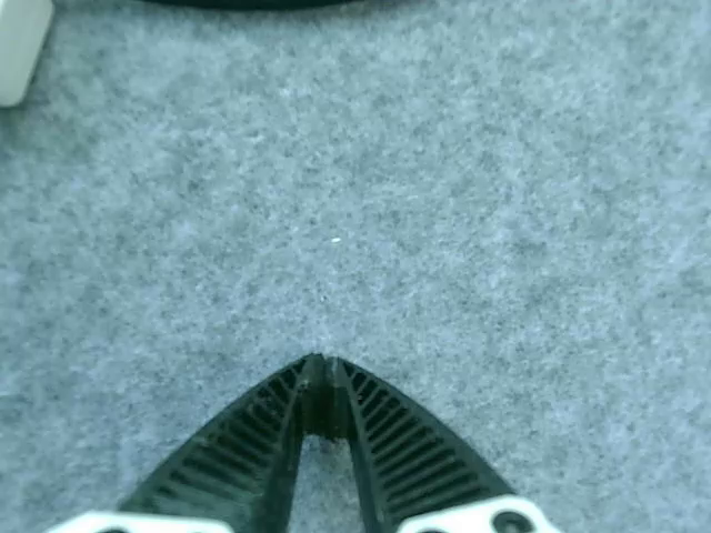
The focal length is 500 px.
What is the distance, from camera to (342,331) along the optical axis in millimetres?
129

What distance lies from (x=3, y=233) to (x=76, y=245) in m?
0.016

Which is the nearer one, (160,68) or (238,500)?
(238,500)

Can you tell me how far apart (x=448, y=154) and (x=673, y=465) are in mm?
107

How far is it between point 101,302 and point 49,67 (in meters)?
0.058

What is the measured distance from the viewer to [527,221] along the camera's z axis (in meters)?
0.134

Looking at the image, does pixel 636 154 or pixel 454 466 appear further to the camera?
pixel 636 154

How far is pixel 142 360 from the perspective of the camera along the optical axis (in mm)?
122

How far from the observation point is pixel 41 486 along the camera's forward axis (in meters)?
0.120

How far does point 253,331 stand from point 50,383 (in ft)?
0.160

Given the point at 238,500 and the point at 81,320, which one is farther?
the point at 81,320

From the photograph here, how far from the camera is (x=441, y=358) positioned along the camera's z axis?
0.132 meters

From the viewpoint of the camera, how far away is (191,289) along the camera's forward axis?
124 mm

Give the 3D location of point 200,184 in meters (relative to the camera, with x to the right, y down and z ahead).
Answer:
(-0.041, -0.020, 0.124)

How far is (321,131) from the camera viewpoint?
0.127 meters

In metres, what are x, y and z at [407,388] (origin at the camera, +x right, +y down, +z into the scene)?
(0.010, 0.032, 0.132)

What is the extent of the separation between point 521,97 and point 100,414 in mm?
133

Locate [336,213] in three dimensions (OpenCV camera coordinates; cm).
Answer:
(-0.8, -1.4, 12.8)

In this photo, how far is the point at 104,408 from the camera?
0.121 meters

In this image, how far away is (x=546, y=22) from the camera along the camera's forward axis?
13.4cm
